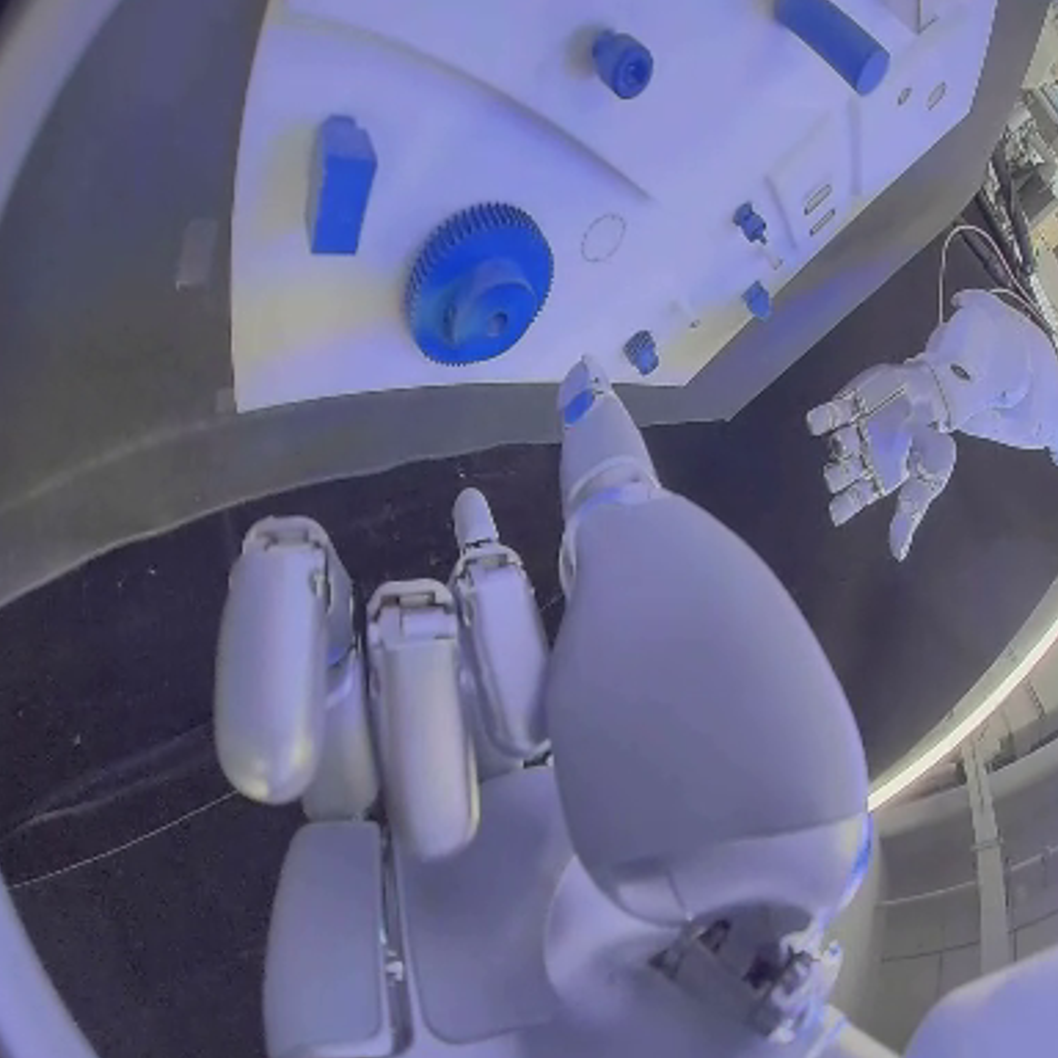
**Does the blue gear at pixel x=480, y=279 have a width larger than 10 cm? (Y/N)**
N

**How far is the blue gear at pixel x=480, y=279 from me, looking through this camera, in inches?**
The camera is 4.4 in from the blue gear at pixel x=480, y=279.

